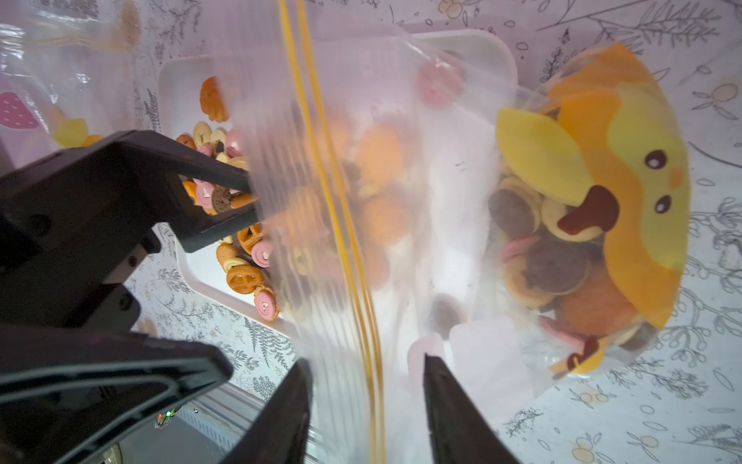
* **L/R of the white tray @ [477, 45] w.r.t. gripper:** Right.
* **remaining stroke from the gripper tips to the white tray:** 13.9 cm.
